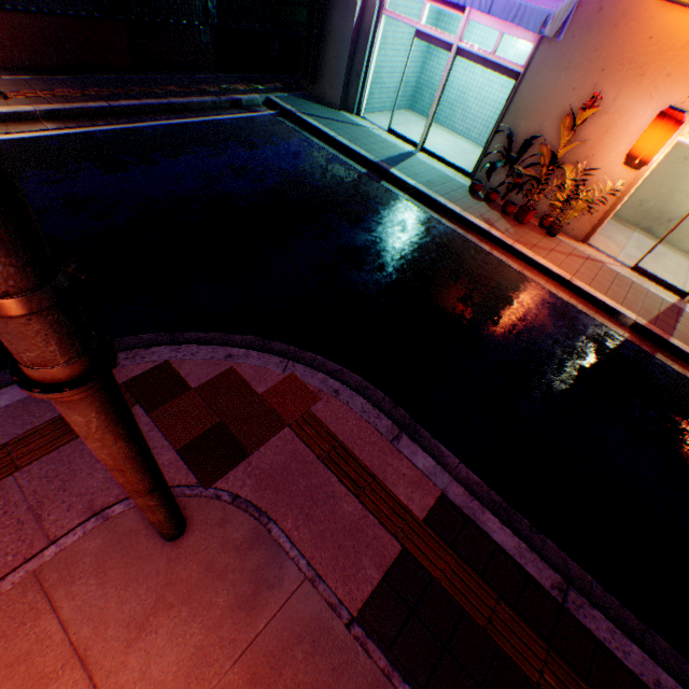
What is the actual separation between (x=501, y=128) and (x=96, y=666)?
10991 mm

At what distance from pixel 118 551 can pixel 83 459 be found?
2.97ft

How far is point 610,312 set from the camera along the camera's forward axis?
22.5 feet

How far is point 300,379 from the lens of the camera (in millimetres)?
4145

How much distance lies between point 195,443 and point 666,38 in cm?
994

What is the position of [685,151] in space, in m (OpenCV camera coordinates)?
(8.49, -4.82, 8.59)

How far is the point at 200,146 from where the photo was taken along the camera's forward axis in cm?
779

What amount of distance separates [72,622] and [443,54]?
1509 centimetres

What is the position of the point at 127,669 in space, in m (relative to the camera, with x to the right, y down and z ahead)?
(-1.48, 2.22, 2.36)

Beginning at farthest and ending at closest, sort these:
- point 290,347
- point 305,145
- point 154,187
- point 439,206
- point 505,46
point 505,46 → point 305,145 → point 439,206 → point 154,187 → point 290,347

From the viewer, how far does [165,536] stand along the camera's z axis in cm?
278

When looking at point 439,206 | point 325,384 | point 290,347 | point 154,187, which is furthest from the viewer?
point 439,206

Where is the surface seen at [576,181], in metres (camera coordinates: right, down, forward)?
(5.01, -3.52, 7.45)

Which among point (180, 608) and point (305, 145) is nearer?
point (180, 608)

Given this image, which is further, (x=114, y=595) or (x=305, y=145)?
(x=305, y=145)

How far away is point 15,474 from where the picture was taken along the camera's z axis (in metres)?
2.92

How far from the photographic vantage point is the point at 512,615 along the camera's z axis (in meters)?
3.05

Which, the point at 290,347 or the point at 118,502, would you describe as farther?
the point at 290,347

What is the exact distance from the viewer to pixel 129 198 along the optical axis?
602 cm

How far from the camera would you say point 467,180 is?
31.0 feet

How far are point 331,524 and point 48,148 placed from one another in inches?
327

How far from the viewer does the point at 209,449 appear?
3393mm

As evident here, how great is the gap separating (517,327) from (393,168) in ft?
17.6
